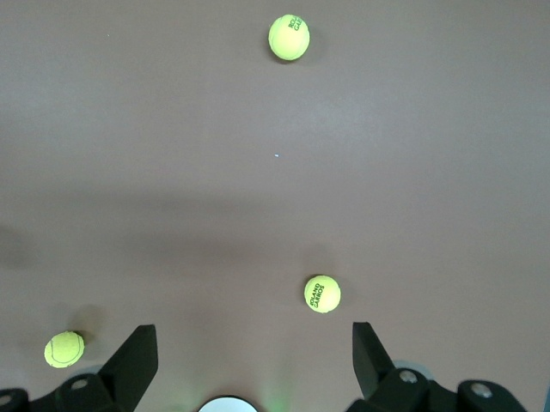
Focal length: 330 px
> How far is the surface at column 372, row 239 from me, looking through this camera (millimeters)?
Around 650 mm
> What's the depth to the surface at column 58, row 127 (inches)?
Around 24.1 in
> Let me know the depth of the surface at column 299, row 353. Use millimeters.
Around 692 mm
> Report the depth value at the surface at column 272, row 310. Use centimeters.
Around 67.6 cm
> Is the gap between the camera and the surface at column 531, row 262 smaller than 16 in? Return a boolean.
False
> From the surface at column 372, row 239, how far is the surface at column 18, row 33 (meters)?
Around 0.746 m
